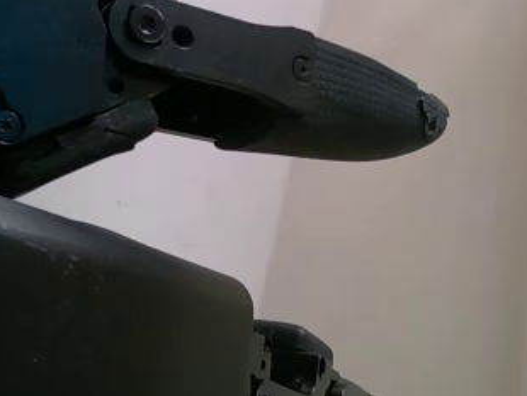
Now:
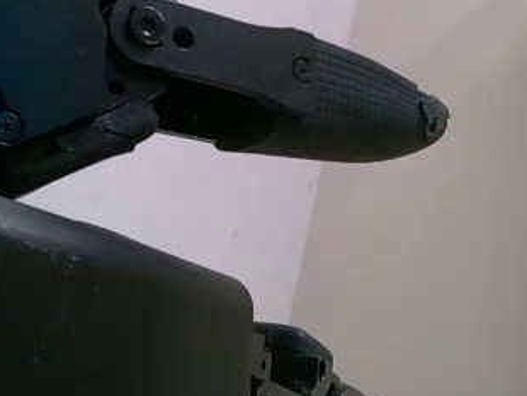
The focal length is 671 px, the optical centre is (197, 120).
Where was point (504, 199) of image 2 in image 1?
[474, 172]
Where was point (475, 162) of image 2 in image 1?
[446, 136]
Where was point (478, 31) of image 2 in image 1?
[450, 7]
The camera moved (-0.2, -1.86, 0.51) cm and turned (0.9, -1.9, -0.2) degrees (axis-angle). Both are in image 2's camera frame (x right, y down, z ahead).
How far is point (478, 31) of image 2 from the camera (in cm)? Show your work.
Match in image 1: (450, 7)
Lens distortion: small
Corrected for the turn = (450, 7) rotated by (-0.9, 1.9, 0.2) degrees = (475, 17)
Disparity in y = 17 - 31 = -14 px
Pixels from centre = 17 - 120 = -103 px
Depth = (focal length × move down - pixels from centre × move ahead) / disparity = (671 × (-1.86) - (-103) × 0.51) / (-14) = (-1248.06 - (-52.53)) / (-14) = -1195.53 / (-14) = 85.4 cm
